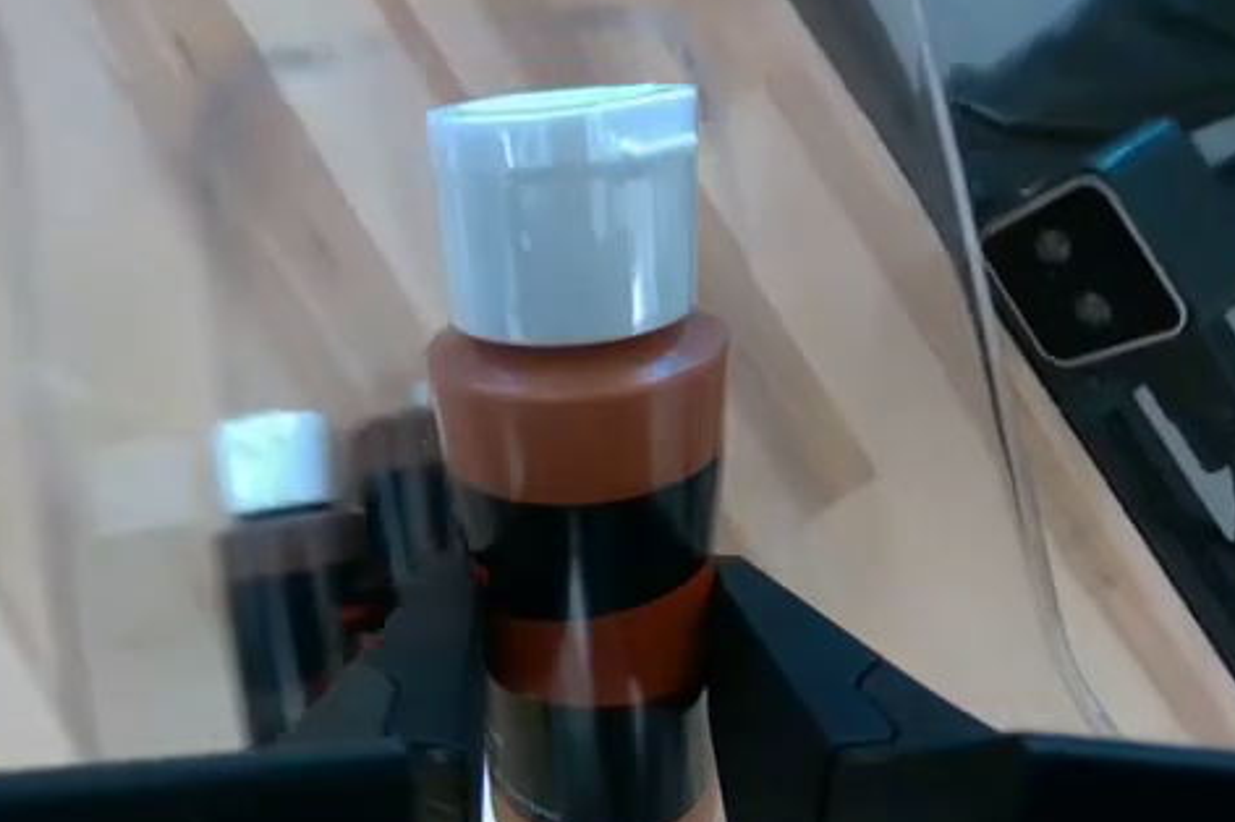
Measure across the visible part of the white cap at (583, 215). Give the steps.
True span ≈ 2.7 cm
Endpoints: (439, 228), (697, 206)
Span in the image = √((697 - 439)² + (228 - 206)²) = 259 px
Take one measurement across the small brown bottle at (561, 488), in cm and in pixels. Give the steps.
True span ≈ 2.9 cm
Endpoints: (453, 488), (715, 488)
Span in the image = 715 - 453 = 262 px
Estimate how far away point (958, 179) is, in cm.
24.2
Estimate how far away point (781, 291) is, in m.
0.238
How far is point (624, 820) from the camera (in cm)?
10.1
